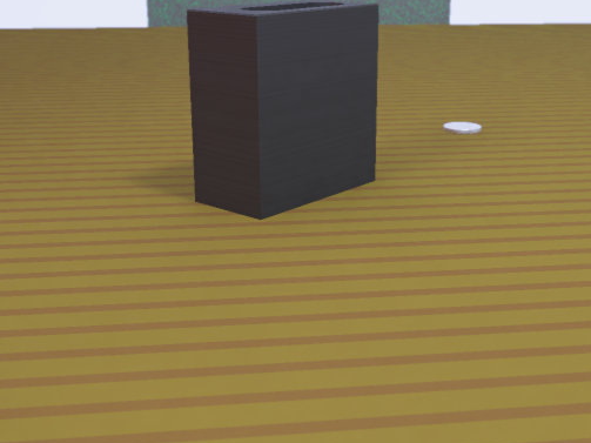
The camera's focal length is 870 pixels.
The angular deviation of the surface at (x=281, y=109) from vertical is 0°.
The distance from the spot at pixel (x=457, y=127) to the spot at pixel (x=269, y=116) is 15.9 centimeters.
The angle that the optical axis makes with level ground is 18°.
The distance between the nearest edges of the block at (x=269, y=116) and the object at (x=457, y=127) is 9.2 centimeters.
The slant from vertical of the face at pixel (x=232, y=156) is 0°.
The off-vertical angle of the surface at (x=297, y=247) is 90°.
